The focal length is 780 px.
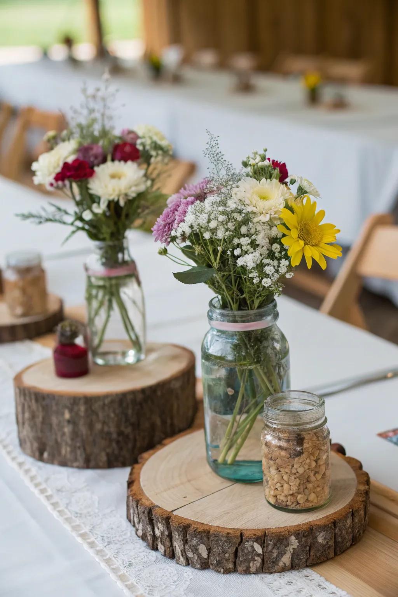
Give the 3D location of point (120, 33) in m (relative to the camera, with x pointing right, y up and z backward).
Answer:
(-0.83, 2.81, -8.23)

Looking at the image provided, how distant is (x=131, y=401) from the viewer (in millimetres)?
1125

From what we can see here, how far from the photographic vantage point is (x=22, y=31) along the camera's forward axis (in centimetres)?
820

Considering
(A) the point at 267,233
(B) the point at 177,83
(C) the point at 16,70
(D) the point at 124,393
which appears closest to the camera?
(A) the point at 267,233

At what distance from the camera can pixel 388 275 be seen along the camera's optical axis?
1.75 meters

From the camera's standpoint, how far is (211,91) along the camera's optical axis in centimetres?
474

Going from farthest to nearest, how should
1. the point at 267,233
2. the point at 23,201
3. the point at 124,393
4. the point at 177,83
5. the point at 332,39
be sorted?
1. the point at 332,39
2. the point at 177,83
3. the point at 23,201
4. the point at 124,393
5. the point at 267,233

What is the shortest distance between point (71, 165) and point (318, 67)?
4.95 meters

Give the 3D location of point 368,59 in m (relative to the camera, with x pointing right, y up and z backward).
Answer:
(1.67, 2.35, -7.65)

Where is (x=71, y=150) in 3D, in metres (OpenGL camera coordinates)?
(-0.19, 0.22, -1.15)

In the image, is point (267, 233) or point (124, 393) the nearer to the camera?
point (267, 233)

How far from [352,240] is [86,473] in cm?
242

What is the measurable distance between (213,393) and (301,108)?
3352mm

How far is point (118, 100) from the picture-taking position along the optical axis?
466cm

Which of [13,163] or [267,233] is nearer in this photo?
[267,233]

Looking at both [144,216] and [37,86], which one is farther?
[37,86]

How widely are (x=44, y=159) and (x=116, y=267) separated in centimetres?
19

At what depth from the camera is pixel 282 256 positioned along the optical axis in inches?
33.7

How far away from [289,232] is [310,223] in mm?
28

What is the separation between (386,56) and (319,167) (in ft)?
15.9

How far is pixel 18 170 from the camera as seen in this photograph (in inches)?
166

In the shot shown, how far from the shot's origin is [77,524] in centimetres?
98

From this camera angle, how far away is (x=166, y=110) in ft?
14.6
